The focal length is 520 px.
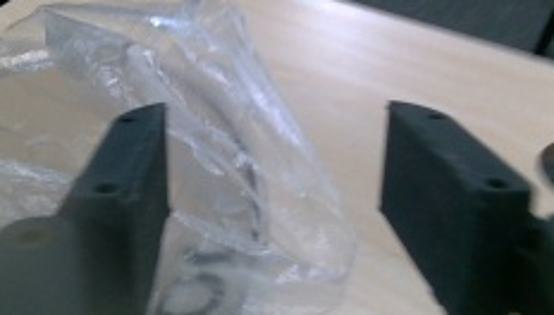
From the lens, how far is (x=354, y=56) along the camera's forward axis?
0.418 metres

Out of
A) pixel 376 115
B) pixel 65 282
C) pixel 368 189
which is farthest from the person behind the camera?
pixel 376 115

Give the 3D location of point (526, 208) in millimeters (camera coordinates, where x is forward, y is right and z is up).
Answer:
(73, 33, -7)

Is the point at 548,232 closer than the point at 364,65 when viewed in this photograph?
Yes

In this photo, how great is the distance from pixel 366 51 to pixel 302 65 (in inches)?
2.10

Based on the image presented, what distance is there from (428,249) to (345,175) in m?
0.259

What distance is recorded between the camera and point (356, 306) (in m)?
0.292

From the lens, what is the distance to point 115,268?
0.074 m

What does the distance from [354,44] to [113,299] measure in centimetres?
37.8

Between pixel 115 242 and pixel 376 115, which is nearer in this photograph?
pixel 115 242

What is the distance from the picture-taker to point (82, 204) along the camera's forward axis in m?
0.070

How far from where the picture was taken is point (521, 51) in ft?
4.417

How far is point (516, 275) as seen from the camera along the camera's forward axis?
0.249 ft

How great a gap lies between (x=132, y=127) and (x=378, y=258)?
0.781ft

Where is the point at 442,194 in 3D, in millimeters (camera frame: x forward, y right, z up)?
(81, 25, -5)

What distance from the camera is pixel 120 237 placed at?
0.072 m

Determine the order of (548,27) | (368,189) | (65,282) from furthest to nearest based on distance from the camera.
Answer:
(548,27) > (368,189) > (65,282)

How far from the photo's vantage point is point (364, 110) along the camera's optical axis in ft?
1.247

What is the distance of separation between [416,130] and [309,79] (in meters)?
0.323

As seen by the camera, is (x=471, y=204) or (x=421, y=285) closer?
(x=471, y=204)

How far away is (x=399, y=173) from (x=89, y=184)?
2.11 inches

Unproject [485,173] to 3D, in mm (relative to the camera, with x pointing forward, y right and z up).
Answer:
(76, 29, -2)

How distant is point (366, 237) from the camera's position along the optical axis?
317 mm
